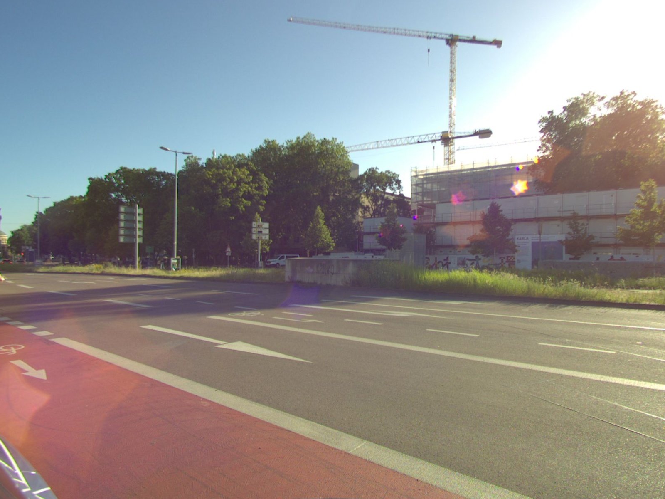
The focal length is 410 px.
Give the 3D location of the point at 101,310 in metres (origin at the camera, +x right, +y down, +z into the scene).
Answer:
(-6.43, 1.65, 11.61)

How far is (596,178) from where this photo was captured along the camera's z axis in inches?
1998

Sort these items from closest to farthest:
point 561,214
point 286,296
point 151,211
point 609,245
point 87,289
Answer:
point 286,296
point 87,289
point 609,245
point 561,214
point 151,211

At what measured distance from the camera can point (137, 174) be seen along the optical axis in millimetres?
74301

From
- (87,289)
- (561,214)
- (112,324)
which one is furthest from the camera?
(561,214)

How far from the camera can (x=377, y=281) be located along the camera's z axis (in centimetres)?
1580

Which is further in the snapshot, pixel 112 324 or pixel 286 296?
pixel 286 296

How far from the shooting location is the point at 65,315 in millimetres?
10473

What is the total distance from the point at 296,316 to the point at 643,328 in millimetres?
6790

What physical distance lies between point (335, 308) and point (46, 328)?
21.4 ft

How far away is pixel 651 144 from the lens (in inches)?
1785

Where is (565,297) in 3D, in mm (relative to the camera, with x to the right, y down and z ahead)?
(6479, 1296, 11452)

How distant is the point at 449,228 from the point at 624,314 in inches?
1765

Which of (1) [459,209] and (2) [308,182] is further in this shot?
(2) [308,182]

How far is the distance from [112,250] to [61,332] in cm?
6938

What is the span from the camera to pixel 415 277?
14652mm

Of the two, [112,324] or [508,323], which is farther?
[112,324]

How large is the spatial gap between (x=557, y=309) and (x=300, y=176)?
235 ft

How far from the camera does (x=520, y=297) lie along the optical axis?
1199 centimetres

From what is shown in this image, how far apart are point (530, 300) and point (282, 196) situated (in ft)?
204

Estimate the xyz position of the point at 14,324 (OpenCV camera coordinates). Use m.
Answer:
(-7.06, 1.63, 9.28)

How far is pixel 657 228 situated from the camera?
23785mm

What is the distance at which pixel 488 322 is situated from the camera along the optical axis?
8.50m
